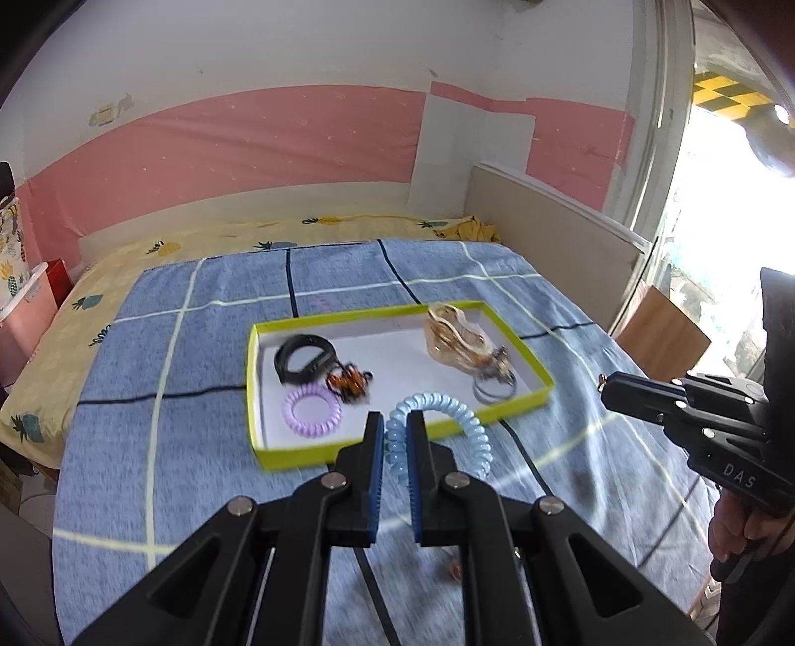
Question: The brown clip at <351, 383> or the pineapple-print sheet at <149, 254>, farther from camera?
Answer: the pineapple-print sheet

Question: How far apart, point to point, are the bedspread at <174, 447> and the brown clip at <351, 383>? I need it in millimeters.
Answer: about 173 mm

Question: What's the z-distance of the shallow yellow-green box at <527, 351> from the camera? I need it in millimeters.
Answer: about 311 mm

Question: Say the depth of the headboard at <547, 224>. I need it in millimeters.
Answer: about 956 mm

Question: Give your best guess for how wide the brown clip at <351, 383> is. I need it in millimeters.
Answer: about 39 mm

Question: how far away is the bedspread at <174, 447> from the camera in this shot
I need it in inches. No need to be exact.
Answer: about 8 in

